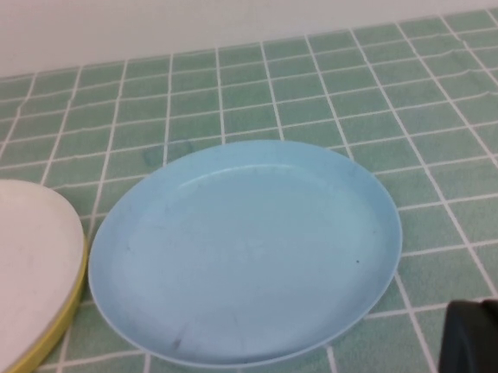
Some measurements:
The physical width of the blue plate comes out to 19 cm.
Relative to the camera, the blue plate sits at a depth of 33 cm.
